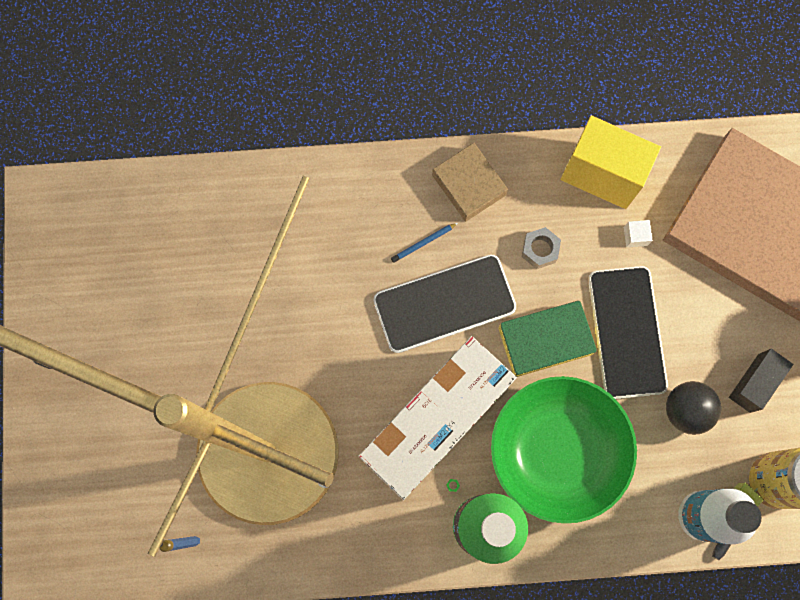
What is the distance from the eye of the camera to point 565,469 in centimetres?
110.0

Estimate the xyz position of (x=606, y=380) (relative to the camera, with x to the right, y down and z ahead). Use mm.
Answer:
(224, 87, 1115)

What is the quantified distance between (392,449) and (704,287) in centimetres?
40.4

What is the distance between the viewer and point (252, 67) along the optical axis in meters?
2.15

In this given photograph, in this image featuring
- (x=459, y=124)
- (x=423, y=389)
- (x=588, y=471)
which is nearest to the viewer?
(x=423, y=389)

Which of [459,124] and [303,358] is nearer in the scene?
[303,358]

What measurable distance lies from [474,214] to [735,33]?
4.208 feet

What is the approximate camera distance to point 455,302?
1.13 meters

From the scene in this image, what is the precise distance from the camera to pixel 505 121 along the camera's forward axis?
2127 mm

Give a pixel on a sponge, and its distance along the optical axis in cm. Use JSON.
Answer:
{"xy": [547, 338], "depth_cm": 110.5}

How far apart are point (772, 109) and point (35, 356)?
180.2 cm

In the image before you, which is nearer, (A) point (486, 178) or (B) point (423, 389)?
(B) point (423, 389)

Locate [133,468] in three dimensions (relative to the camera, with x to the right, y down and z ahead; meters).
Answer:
(-0.286, 0.181, 1.103)

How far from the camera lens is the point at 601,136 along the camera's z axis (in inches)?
42.92

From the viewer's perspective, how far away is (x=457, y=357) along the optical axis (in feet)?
3.39

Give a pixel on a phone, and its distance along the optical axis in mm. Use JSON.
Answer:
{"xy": [444, 303], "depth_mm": 1131}

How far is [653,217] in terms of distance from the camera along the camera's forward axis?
1160 mm

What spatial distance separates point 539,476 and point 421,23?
1.33 m

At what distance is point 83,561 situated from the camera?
1.08 meters
